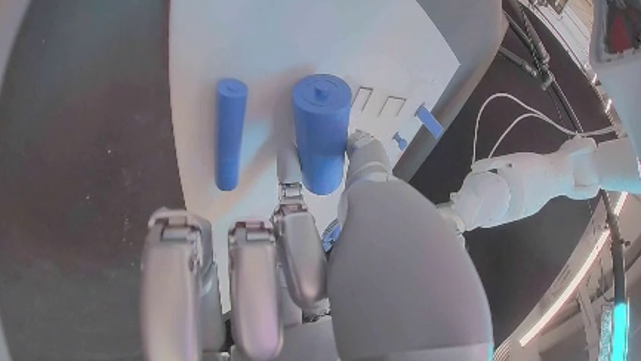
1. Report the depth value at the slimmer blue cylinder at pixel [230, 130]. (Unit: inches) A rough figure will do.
3
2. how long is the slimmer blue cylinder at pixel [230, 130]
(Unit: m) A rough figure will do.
0.05
